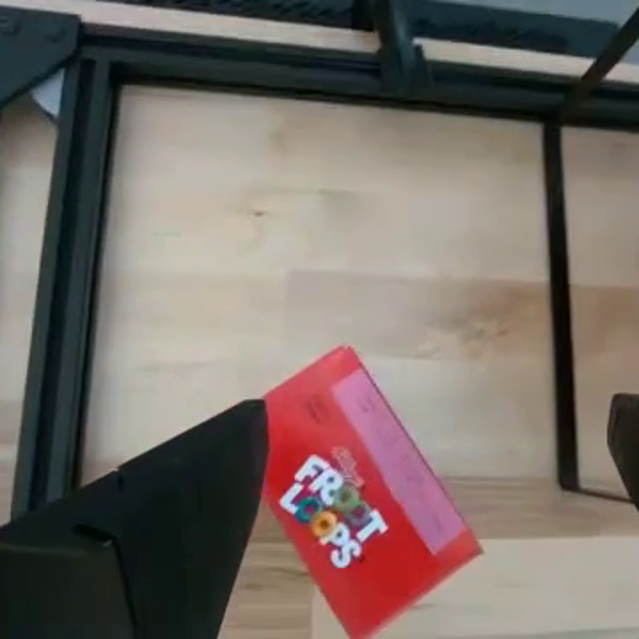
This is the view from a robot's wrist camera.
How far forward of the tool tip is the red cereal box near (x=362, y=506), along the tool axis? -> approximately 0.036 m
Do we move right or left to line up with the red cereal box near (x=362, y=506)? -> left
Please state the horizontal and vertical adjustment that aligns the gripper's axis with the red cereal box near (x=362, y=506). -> 0.016 m to the left, then 0.046 m down
